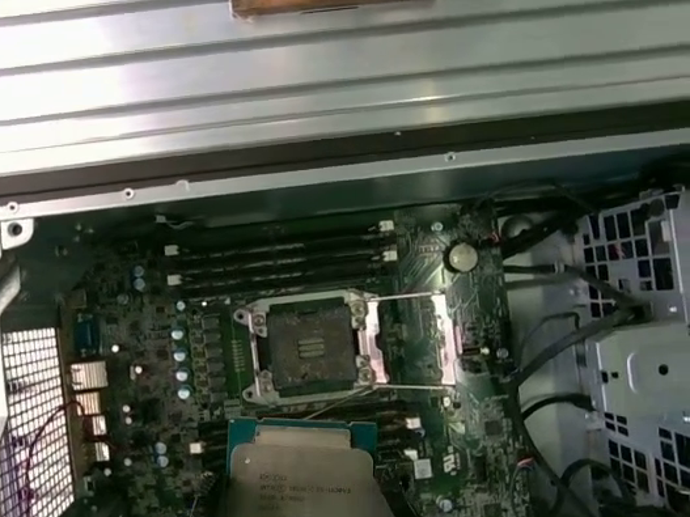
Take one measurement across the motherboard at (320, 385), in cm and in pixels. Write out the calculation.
Physical size ~ 28.2 cm
Endpoints: (100, 396), (503, 377)
Size in the image = sqrt((503 - 100)**2 + (396 - 377)**2) = 403 px
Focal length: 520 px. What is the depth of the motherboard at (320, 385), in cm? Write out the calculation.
Distance = focal length * physical size / size in the image = 520 * 28.2 / 403 = 36.4 cm
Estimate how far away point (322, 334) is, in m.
0.365
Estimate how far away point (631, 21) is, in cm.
39.4
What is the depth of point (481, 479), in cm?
36.4
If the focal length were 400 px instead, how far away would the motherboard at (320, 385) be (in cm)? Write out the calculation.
Distance = focal length * physical size / size in the image = 400 * 28.2 / 403 = 28.0 cm
